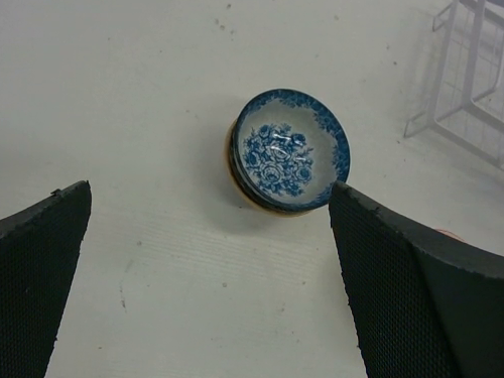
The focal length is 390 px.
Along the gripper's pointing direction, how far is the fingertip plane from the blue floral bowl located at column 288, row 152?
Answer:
7.4 in
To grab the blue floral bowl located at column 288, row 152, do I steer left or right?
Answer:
right
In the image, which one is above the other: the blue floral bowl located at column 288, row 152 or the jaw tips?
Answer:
the blue floral bowl located at column 288, row 152
